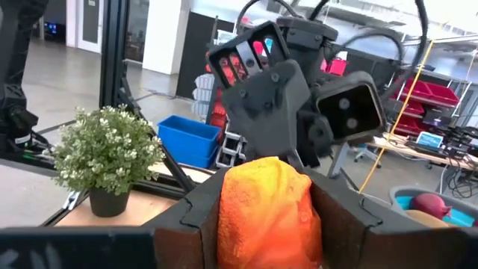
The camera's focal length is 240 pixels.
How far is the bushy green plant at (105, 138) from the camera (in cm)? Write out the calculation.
Physical size: about 14.2 cm
Endpoints: (103, 108), (110, 191)
Size in the image = sqrt((110 - 103)^2 + (191 - 108)^2) = 83 px
Distance = focal length * physical size / size in the image = 240 * 14.2 / 83 = 41.1 cm
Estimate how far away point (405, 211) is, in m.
0.364
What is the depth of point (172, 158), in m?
0.554
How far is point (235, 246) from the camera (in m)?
0.072
